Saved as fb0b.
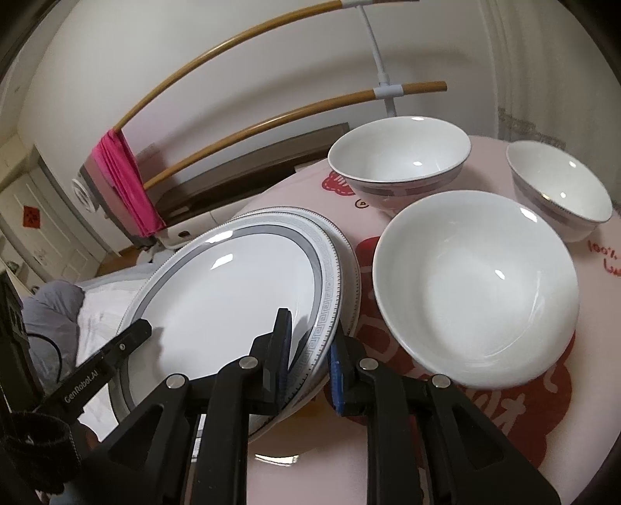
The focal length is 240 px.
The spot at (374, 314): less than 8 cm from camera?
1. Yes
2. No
2
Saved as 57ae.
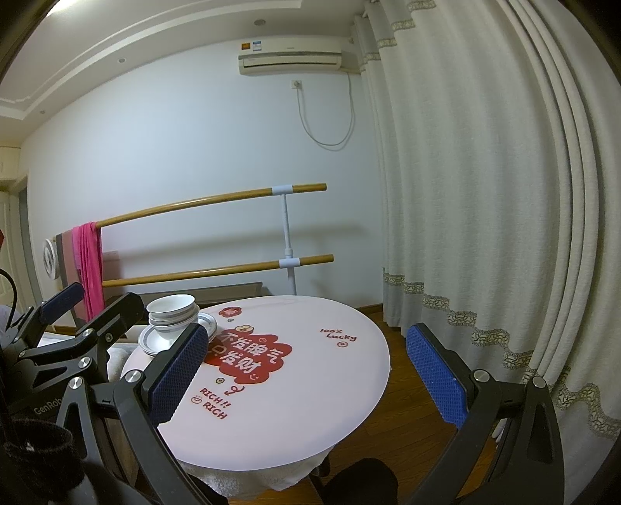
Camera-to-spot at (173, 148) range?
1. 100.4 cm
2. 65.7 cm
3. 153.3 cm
3
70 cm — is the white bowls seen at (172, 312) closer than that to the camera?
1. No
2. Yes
2
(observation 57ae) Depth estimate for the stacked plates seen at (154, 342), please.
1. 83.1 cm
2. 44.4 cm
2
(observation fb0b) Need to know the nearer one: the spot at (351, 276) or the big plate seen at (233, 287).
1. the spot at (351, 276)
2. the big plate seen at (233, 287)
1
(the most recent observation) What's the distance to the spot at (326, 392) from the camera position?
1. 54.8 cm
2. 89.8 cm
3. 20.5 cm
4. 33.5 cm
4
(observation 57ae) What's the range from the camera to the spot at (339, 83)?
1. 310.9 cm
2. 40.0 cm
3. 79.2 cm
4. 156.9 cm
4
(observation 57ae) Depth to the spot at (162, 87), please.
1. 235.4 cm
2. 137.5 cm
2
